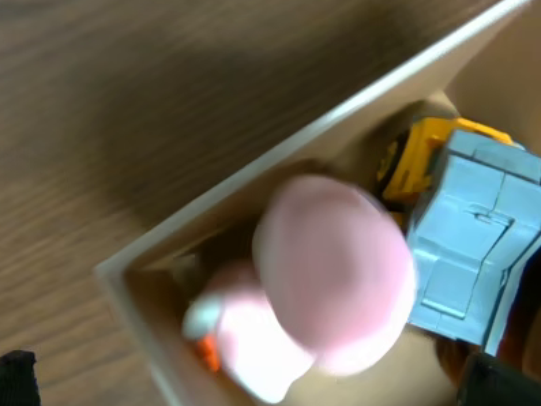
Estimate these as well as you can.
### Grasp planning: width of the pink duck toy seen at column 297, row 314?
Approximately 5.4 cm.

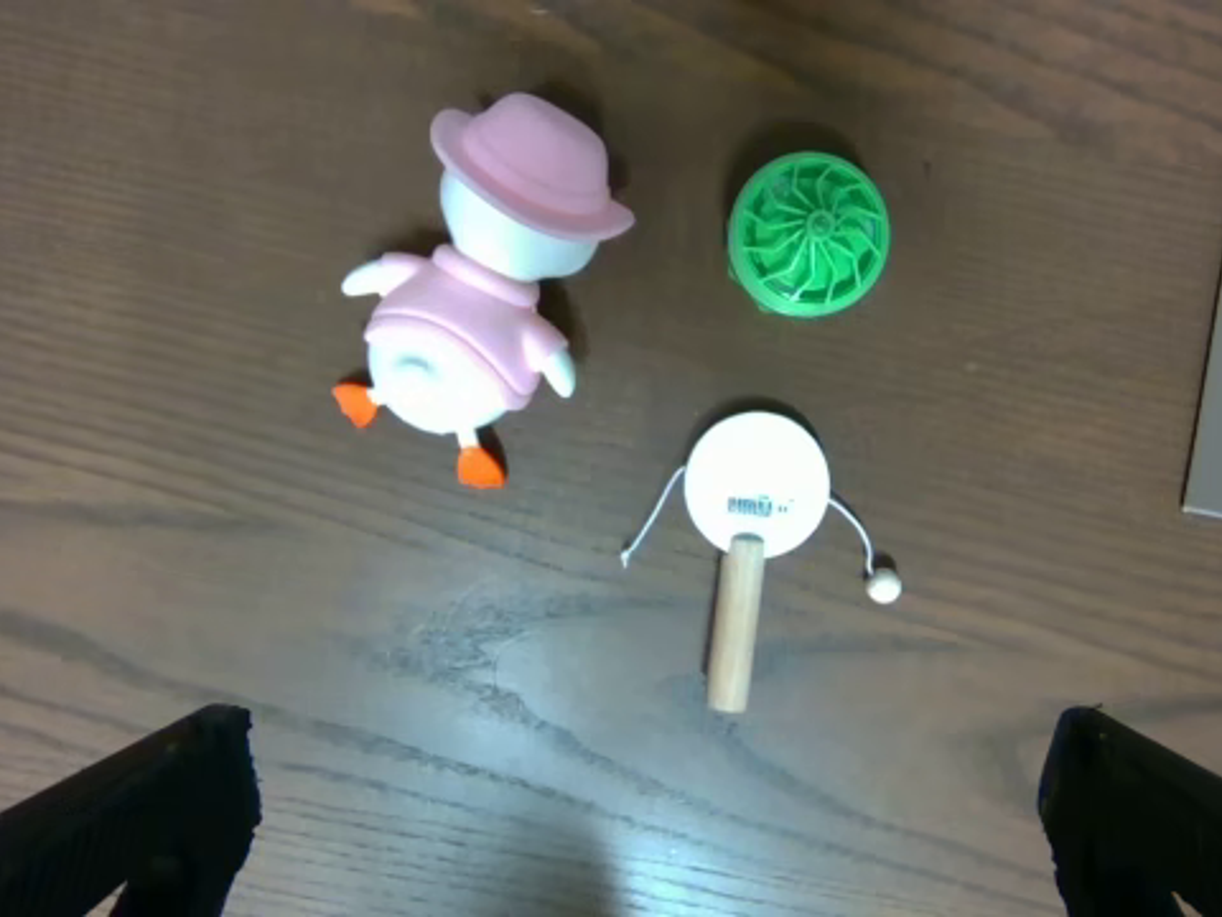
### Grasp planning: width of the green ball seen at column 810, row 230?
Approximately 5.0 cm.

